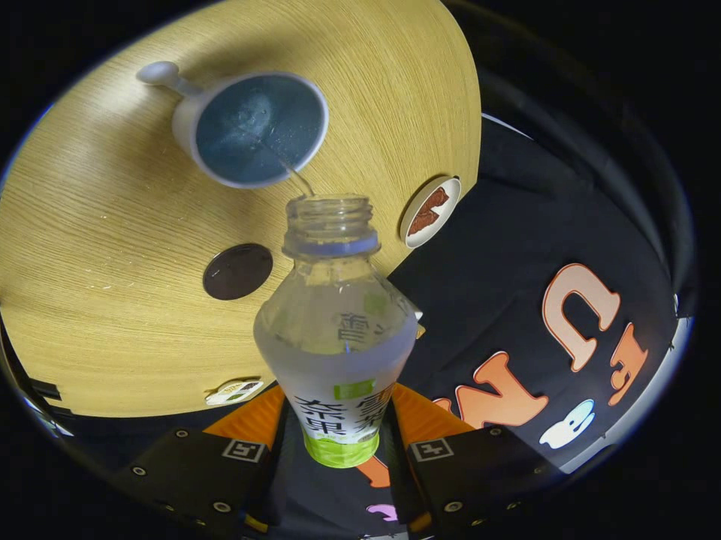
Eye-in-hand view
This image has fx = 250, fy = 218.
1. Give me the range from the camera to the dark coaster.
roughly 34.8 cm
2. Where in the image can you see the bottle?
(338,329)
